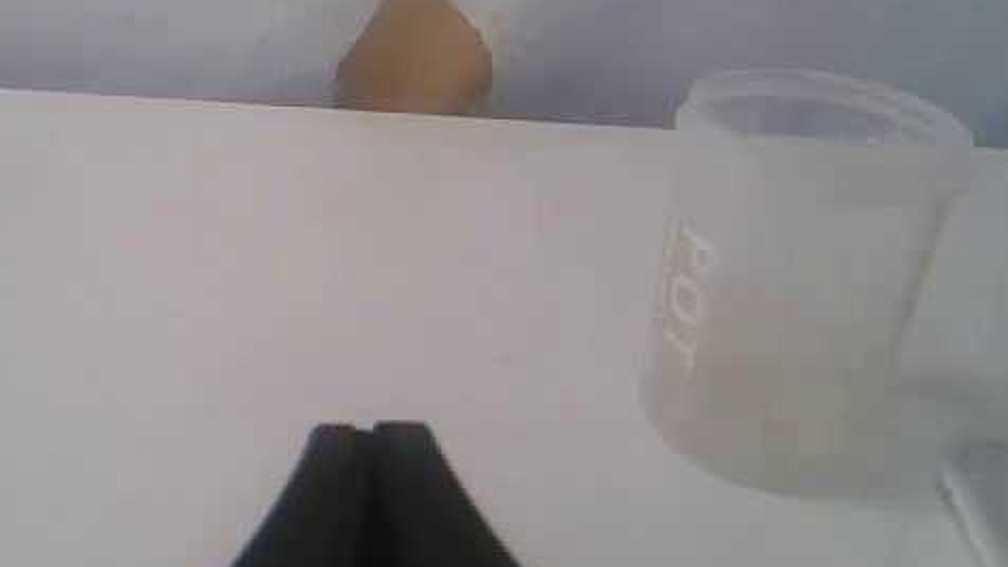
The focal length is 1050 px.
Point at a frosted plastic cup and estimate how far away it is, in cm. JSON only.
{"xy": [817, 180], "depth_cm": 33.9}
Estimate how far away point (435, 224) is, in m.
0.55
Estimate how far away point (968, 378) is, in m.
0.45
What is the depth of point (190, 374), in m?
0.43
